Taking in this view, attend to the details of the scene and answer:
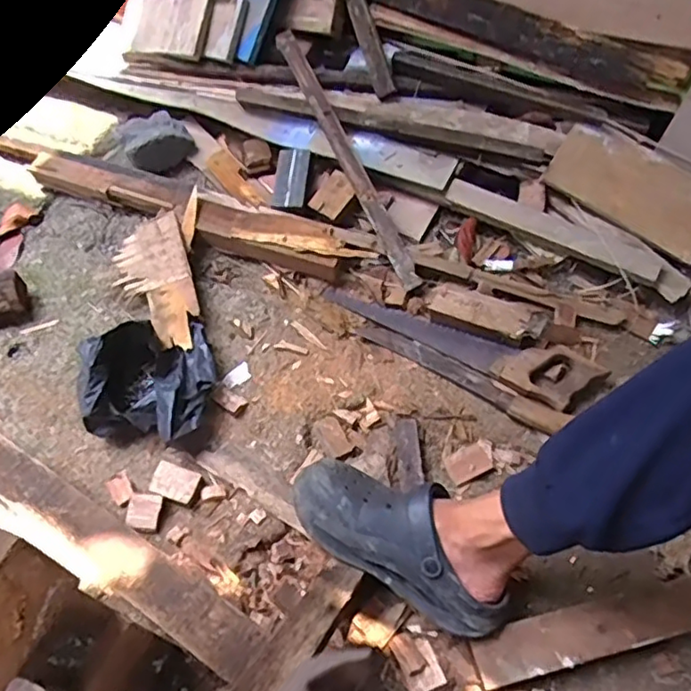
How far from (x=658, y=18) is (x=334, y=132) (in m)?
0.516

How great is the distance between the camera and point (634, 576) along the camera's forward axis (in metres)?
0.761

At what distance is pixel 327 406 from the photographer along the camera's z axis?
0.854 metres

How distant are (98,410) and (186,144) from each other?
52.4cm

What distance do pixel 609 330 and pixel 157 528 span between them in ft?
2.268

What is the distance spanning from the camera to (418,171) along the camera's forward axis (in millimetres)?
1008

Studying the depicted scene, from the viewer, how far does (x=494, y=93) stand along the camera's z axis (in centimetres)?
103.7

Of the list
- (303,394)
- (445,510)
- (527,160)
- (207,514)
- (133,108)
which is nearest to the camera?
(445,510)

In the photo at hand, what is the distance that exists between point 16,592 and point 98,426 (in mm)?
558

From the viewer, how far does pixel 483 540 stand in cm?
63.8

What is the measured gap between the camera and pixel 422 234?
100.3 centimetres

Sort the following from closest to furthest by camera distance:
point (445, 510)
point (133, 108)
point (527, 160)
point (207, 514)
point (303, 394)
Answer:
point (445, 510) < point (207, 514) < point (303, 394) < point (527, 160) < point (133, 108)

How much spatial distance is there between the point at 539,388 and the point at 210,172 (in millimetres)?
650

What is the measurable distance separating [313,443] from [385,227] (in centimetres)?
35.5

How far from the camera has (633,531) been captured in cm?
52.0

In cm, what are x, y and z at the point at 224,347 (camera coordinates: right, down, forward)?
(-17.7, 0.3, 90.3)

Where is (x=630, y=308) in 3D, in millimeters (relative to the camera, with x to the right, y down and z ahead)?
(431, -56, 933)

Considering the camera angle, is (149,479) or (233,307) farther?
(233,307)

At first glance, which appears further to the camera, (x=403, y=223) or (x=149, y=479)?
(x=403, y=223)

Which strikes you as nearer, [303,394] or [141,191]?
[303,394]

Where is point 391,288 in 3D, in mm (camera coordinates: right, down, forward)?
(71, -89, 959)

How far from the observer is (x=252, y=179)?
1038mm

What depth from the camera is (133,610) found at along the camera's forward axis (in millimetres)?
690
